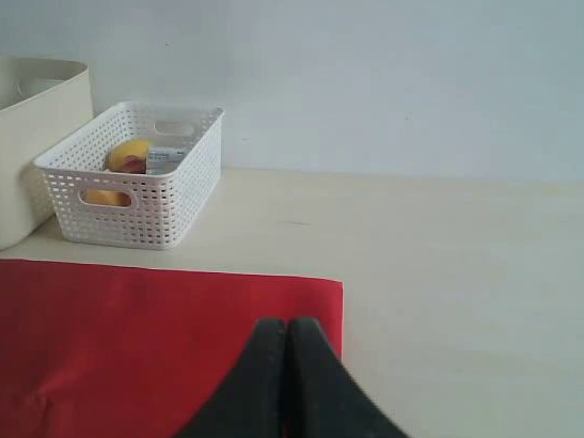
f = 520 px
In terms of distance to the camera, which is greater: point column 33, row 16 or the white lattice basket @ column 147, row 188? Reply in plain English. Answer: Between point column 33, row 16 and the white lattice basket @ column 147, row 188, the greater distance from the camera belongs to point column 33, row 16.
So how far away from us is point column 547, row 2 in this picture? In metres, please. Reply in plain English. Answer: The estimated depth of point column 547, row 2 from the camera is 0.582 m.
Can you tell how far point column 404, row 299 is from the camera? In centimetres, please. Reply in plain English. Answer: In this image, the depth of point column 404, row 299 is roughly 48.1 cm.
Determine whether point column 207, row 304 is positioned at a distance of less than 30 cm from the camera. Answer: No.
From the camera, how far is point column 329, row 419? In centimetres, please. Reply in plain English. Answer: The z-distance from the camera to point column 329, row 419 is 7.7 cm.
